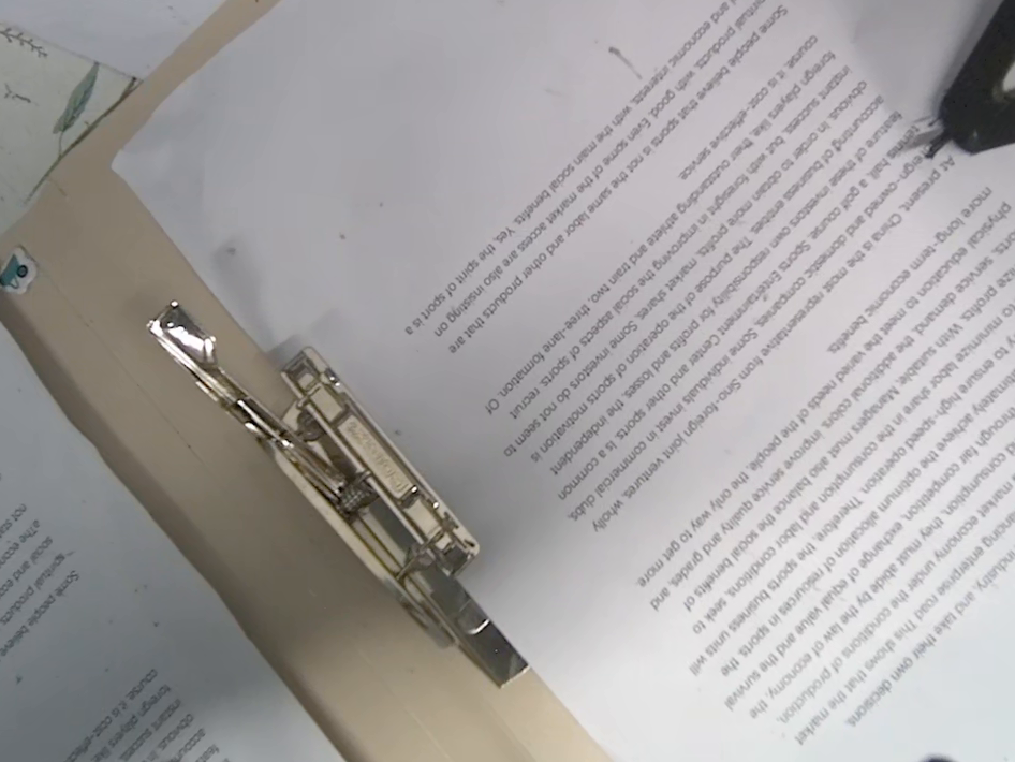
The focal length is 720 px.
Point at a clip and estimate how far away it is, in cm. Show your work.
Position in the image: (371, 495)
Edge pixels: (320, 511), (392, 443)
Size in the image = sqrt((392 - 320)^2 + (511 - 443)^2) = 99 px
Physical size ≈ 2.8 cm
Distance = focal length * physical size / size in the image = 720 * 2.8 / 99 = 20.4 cm
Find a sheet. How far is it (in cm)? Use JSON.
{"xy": [851, 424], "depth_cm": 20.3}
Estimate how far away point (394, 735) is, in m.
0.209
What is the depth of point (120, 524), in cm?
22.0
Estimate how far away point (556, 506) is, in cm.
20.8
